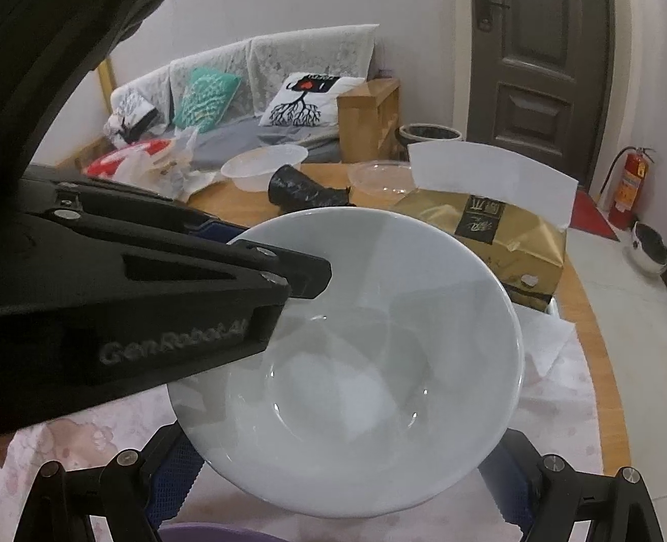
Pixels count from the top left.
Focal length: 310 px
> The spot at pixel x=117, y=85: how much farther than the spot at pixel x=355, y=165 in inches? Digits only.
43.1
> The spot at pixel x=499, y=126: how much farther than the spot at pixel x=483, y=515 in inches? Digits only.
55.1
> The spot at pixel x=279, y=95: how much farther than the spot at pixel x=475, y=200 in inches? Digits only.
41.3
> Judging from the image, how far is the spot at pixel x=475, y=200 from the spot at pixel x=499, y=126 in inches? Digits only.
68.5
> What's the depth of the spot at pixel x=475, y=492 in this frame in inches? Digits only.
5.4
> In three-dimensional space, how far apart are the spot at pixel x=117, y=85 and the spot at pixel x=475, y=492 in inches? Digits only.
106.4
